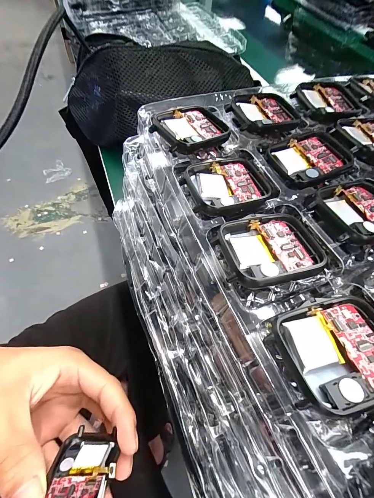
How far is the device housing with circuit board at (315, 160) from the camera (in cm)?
15.6
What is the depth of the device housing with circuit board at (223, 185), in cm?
14.5
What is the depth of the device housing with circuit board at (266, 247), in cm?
12.0
